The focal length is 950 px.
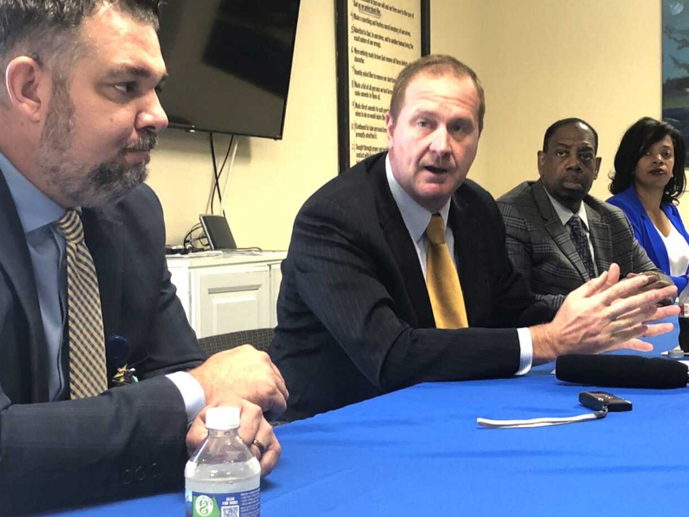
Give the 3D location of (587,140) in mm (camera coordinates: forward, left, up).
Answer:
(3864, -996, 485)

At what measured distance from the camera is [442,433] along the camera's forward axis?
4.44 ft

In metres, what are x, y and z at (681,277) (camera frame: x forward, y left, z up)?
(4.05, -1.46, -0.08)

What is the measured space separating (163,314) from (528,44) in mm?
5569

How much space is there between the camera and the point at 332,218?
2.07m

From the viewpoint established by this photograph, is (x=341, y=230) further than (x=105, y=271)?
Yes

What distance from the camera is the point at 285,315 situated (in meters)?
2.19

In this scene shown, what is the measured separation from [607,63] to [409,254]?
4814 millimetres

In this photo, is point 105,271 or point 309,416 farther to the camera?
point 309,416

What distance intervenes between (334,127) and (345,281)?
318 cm

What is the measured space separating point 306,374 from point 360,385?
0.13 m

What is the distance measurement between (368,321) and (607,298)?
1.62ft

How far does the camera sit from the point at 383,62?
5523 mm

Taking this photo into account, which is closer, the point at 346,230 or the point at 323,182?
the point at 346,230

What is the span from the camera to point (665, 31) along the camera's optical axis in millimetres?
6233

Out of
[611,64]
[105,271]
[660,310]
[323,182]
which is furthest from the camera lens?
[611,64]

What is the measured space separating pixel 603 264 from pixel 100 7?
276cm

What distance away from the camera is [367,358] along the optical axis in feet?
6.32

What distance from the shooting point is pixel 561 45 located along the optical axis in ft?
21.7

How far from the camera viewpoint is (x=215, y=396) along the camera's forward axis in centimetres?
121

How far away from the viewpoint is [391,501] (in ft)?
3.32

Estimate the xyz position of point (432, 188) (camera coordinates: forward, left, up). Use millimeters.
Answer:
(2230, -209, 166)

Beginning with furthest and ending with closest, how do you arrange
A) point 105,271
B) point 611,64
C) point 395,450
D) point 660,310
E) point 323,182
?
point 611,64 > point 323,182 > point 660,310 > point 105,271 > point 395,450
